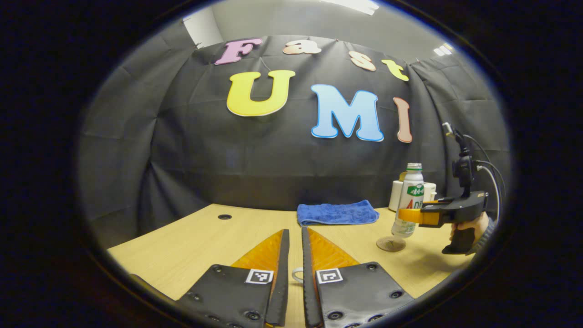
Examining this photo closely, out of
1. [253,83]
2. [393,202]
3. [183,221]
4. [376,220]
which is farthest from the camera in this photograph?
[253,83]

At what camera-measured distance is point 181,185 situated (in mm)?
603

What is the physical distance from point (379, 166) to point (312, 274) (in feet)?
2.397

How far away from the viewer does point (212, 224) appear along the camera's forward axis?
423 mm

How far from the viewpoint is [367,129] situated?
63.8cm

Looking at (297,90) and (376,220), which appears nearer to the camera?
(376,220)

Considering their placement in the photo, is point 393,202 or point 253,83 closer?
point 393,202

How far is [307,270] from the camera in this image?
0.070m

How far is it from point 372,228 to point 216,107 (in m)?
0.933

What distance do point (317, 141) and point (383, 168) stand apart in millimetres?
391

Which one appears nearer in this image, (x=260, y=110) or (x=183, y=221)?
(x=183, y=221)

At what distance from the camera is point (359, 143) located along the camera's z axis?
0.643 meters

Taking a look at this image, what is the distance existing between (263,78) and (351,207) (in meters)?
0.890

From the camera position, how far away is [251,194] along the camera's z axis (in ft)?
2.125

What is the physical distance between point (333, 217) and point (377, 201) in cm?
32.3

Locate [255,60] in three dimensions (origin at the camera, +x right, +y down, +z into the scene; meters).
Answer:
(-0.235, -0.786, 0.683)

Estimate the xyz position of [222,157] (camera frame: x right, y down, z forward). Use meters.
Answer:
(-0.323, -0.042, 0.623)

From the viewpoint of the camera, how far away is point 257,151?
0.635 m

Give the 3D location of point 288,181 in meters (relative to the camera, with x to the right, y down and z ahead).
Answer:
(-0.015, 0.078, 0.640)

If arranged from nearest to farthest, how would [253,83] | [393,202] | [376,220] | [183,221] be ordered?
[183,221], [376,220], [393,202], [253,83]

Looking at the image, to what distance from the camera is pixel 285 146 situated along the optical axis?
0.640 m

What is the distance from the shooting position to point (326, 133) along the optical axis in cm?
64.2

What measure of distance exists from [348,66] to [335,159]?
29.28 inches
